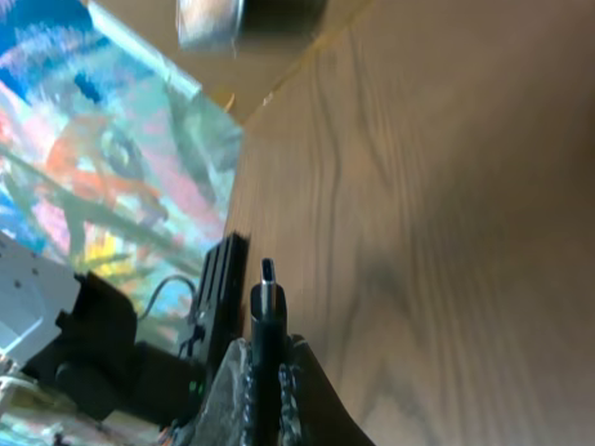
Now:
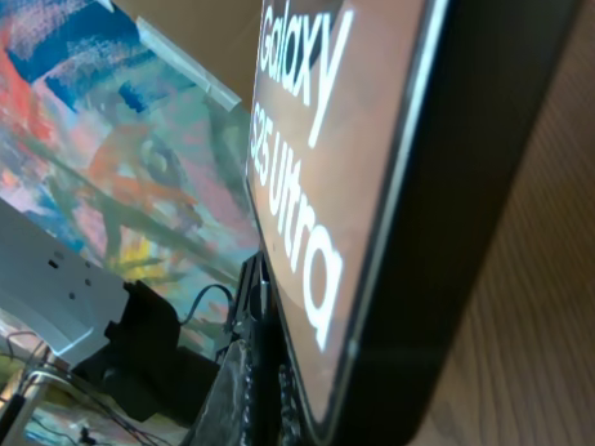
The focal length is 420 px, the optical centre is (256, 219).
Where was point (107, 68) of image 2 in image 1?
[60, 56]
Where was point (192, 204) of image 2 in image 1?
[157, 196]
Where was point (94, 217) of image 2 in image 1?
[55, 214]
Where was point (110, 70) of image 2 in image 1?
[63, 58]
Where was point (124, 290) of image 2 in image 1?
[74, 280]
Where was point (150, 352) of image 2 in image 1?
[105, 348]
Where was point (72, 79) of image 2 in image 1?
[23, 68]
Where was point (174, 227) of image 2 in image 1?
[139, 221]
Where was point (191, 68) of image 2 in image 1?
[148, 55]
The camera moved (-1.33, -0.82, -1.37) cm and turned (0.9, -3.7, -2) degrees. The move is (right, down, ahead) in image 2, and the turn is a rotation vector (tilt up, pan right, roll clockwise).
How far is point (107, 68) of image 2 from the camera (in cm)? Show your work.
Same point in image 1: (60, 56)
Lens distortion: small
Without the rotation = (60, 56) rotated by (-0.9, 3.7, 2) degrees = (99, 62)
Shift in x = 99 - 107 = -8 px, too small to triangulate
Estimated depth ≈ 83.3 cm
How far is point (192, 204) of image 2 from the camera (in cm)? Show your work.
Same point in image 1: (157, 196)
Lens distortion: small
Without the rotation = (157, 196) rotated by (-0.9, 3.7, 2) degrees = (186, 200)
Shift in x = 186 - 192 = -6 px, too small to triangulate
Estimated depth ≈ 105.3 cm
